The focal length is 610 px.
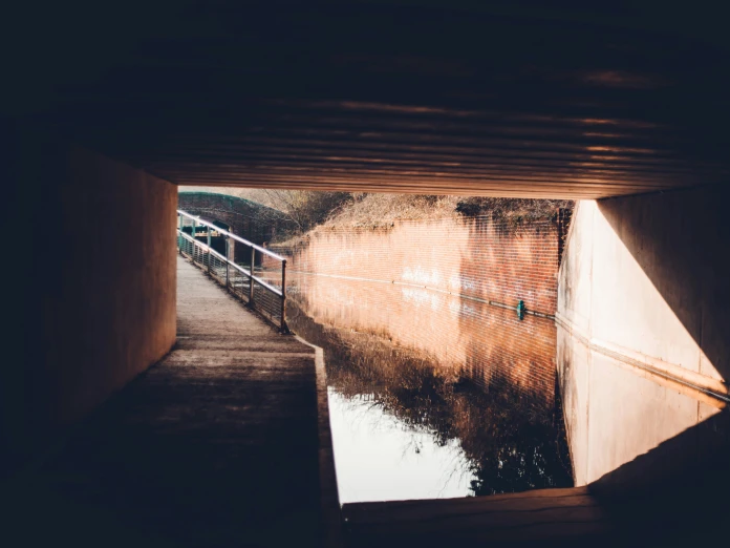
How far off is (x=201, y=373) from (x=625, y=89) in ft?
16.3

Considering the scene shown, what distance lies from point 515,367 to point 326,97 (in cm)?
636

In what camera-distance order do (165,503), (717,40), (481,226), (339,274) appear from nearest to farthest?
1. (717,40)
2. (165,503)
3. (481,226)
4. (339,274)

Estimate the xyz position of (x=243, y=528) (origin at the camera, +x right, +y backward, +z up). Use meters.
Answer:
(-0.60, -3.05, -1.27)

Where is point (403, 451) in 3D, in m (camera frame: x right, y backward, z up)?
(0.35, -5.58, -1.62)

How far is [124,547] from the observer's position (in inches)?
113

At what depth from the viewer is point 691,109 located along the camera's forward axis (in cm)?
361

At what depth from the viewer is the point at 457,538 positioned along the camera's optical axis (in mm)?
3701

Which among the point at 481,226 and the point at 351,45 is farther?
the point at 481,226

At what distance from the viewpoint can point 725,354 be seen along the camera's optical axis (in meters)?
6.84

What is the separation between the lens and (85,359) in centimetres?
481

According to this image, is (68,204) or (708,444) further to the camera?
(708,444)

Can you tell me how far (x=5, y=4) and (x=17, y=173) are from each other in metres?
1.50

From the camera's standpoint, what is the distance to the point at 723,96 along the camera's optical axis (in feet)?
10.7

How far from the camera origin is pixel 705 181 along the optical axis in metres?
6.92

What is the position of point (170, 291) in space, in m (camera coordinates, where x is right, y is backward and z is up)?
(-2.53, -7.96, -0.22)

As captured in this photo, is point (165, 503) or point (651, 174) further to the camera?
point (651, 174)

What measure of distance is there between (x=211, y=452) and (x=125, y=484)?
663 millimetres

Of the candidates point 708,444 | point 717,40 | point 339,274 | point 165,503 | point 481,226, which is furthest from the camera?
point 339,274

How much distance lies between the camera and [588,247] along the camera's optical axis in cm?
1088

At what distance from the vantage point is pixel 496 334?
11.5m

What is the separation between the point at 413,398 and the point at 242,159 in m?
3.35

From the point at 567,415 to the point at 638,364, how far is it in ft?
8.61
